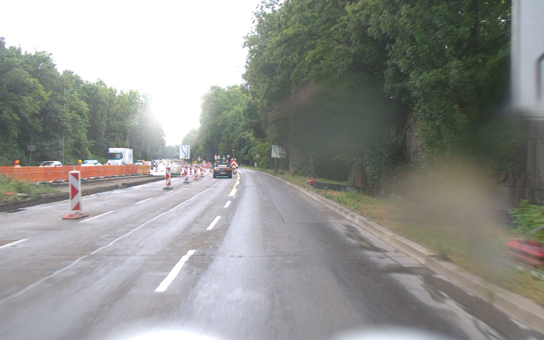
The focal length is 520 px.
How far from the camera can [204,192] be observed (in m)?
26.1

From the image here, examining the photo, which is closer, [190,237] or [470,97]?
[190,237]

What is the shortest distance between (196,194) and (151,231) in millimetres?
12997

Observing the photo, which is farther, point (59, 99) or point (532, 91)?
point (59, 99)

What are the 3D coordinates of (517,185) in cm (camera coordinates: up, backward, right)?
(-57, -1957, 938)

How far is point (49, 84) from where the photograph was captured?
69.8 meters

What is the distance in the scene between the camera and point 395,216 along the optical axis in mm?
13553

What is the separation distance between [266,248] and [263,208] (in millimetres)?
8178

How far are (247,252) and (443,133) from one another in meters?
8.27

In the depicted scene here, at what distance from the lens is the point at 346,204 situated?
57.0ft

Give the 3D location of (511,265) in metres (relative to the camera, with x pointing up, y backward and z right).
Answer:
(-1.19, -6.77, 3.15)

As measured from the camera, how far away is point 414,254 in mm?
8878

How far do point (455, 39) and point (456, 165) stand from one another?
3311 mm

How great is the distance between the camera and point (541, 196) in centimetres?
1611

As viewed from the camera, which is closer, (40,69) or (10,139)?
(10,139)

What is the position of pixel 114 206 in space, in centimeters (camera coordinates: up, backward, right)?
(-122, -1793, -546)

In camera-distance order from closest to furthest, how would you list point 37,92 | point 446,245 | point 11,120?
point 446,245, point 11,120, point 37,92

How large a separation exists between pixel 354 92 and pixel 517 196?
7658 millimetres

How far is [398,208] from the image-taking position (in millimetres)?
15549

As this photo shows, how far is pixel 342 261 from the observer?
8.17m

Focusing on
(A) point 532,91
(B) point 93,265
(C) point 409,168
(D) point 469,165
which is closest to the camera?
(A) point 532,91

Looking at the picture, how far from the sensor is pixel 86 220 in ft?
46.8

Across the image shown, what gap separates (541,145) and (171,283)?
539 inches
